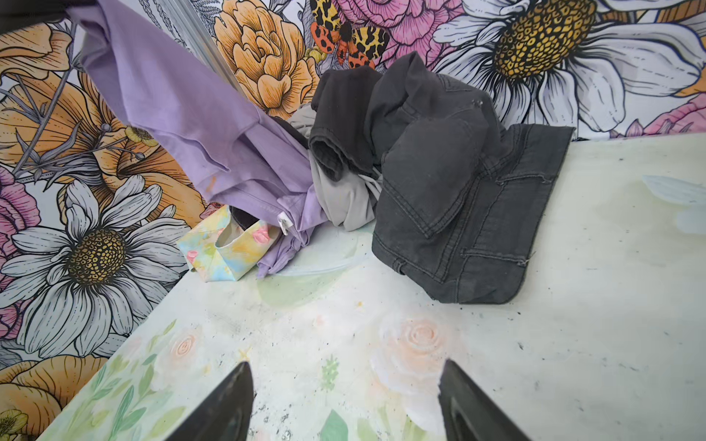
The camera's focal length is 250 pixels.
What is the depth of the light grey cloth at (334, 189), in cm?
39.7
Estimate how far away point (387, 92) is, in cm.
35.6
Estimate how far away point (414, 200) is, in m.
0.265
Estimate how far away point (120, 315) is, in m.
0.519
